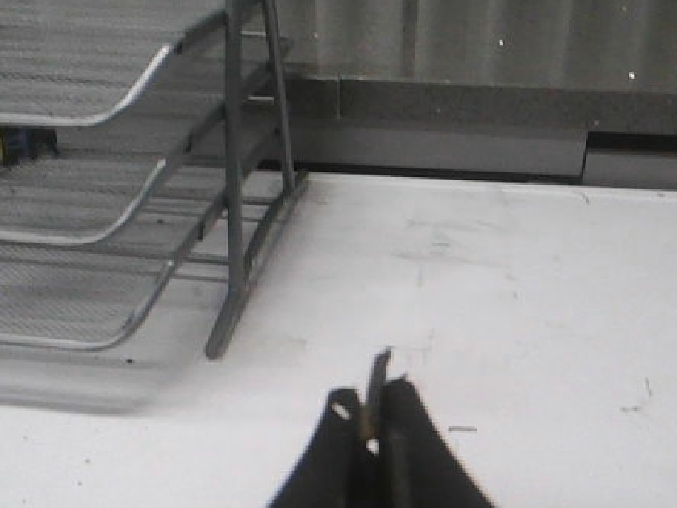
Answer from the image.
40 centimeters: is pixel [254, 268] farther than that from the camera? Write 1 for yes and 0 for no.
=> 1
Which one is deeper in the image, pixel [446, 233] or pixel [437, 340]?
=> Pixel [446, 233]
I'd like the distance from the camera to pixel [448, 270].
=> 55.7 centimeters
